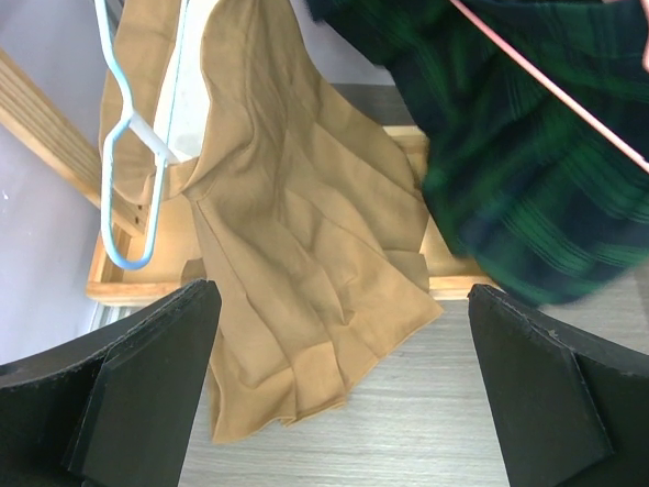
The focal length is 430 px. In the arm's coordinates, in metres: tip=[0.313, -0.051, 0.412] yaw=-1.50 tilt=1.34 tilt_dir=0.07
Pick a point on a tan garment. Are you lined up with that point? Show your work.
Tan garment: pixel (298, 225)
Going straight down, the gripper lands at: (346, 403)
Offset right in the image ≈ -0.046 m
Offset up in the image ≈ 0.147 m
Image right, in the arm's axes = (cos(yaw), sin(yaw)) = (cos(-1.50), sin(-1.50)) = (0.071, -0.997)
Image up, in the arm's axes = (-sin(yaw), cos(yaw)) = (0.997, 0.071)
Move = offset right × image right + offset up × image up = -0.046 × (0.071, -0.997) + 0.147 × (0.997, 0.071) = (0.143, 0.056) m
New position = tip + move = (0.313, -0.051) + (0.143, 0.056) = (0.456, 0.005) m
Length of the move = √(0.143² + 0.056²) = 0.154 m
Lined up (within 0.02 m)? 0.154 ≥ 0.02, so no
